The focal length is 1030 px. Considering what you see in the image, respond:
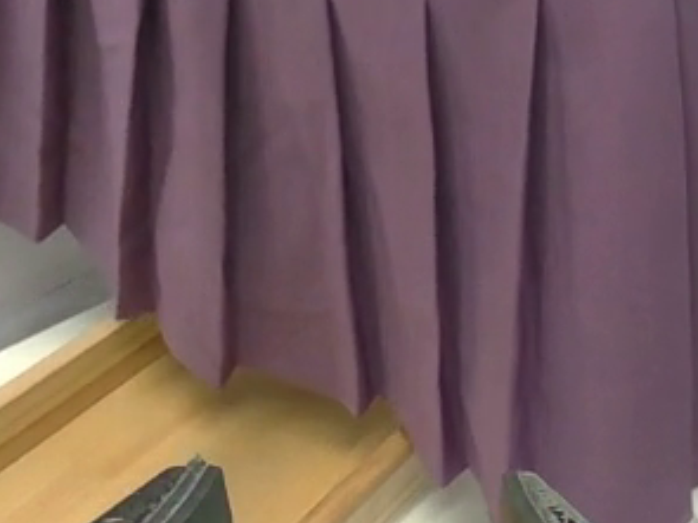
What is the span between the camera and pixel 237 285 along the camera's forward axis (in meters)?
0.570

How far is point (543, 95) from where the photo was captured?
0.407 m

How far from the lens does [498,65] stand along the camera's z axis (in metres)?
0.411

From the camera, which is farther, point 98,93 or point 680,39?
point 98,93

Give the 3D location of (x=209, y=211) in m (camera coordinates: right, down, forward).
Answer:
(-0.070, -0.024, 0.531)

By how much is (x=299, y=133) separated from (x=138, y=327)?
280 mm

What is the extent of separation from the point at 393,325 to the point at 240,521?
187 mm

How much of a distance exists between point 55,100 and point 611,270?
0.330 m

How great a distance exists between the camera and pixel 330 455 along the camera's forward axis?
0.660 meters

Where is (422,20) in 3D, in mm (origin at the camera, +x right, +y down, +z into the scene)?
(30, -96, 427)

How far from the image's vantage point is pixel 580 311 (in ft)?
1.394

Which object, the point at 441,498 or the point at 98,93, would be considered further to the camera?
the point at 441,498

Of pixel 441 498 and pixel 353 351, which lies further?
pixel 441 498

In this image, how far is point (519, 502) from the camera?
11.9 cm

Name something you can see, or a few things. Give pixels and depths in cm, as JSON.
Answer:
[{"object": "skirt", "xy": [391, 100], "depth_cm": 45.3}]

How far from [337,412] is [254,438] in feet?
0.193

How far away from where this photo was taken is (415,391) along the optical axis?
516 millimetres

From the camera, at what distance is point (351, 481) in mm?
579
